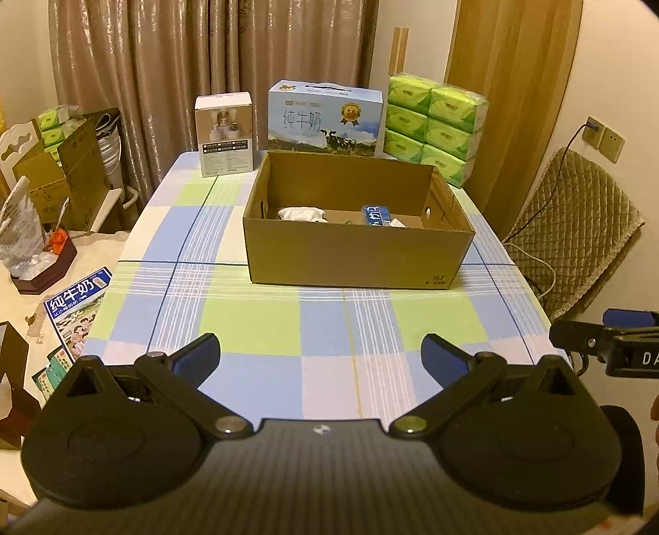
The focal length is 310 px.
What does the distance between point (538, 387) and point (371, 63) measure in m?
1.693

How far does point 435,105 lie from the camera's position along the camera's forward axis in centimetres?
68.5

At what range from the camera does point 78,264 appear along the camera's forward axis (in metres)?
0.834

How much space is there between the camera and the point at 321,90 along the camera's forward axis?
669mm

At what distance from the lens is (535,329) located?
1.476 ft

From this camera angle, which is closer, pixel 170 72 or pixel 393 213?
pixel 393 213

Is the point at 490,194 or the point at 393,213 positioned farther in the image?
the point at 490,194

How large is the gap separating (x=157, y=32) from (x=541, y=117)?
1.753m

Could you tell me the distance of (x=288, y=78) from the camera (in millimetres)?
1368

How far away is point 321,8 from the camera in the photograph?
45.25 inches

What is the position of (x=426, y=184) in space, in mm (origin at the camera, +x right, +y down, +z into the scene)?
(216, -159, 598)

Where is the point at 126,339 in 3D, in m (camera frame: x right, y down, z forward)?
(-0.294, 0.118, 0.385)

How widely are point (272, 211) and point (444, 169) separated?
0.489 m

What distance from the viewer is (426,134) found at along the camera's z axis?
75.6 centimetres

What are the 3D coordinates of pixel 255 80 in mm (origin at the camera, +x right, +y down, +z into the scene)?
(-337, -933, 1363)

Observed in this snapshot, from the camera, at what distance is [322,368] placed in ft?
1.288

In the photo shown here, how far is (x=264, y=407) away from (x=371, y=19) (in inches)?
66.52

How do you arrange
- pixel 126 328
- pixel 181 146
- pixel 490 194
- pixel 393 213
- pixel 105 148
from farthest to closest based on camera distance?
pixel 181 146, pixel 105 148, pixel 490 194, pixel 393 213, pixel 126 328

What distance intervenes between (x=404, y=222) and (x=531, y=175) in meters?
0.760

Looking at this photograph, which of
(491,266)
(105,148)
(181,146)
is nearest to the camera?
(491,266)

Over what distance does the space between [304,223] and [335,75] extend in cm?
139.4

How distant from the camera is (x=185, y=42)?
1140 mm
